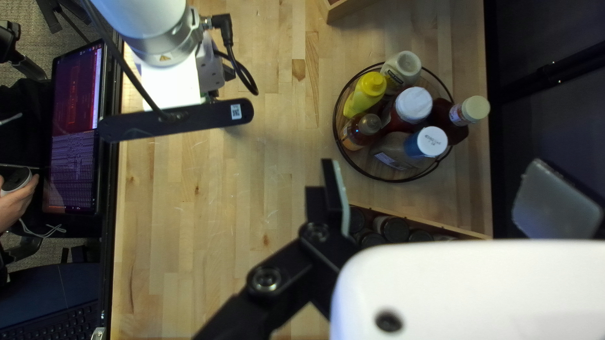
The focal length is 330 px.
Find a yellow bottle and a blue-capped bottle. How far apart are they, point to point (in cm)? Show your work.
Yellow bottle: at (370, 86), depth ≈ 52.3 cm
Blue-capped bottle: at (406, 151), depth ≈ 51.2 cm
Gap in the image plane ≈ 11.6 cm
Depth gap = 52.3 - 51.2 = 1.1 cm
Distance = √(gap in the image plane² + depth gap²) = √(11.6² + 1.1²) = 11.7 cm
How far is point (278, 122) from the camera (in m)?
0.688
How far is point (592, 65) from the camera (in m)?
0.637
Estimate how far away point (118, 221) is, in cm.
66.9
